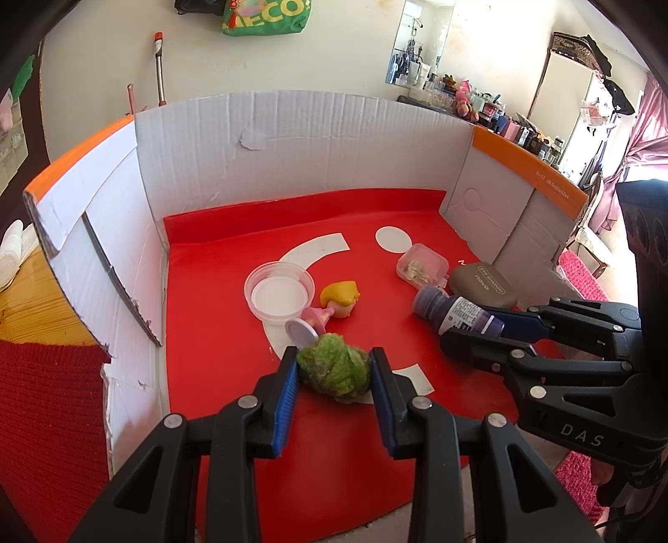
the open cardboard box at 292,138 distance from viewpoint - 0.152 meters.
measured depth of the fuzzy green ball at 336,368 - 0.104 meters.
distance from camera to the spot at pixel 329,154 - 0.170 meters.
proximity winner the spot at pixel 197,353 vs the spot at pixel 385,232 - The spot at pixel 197,353.
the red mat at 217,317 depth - 0.138 meters.
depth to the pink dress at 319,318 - 0.129 meters.
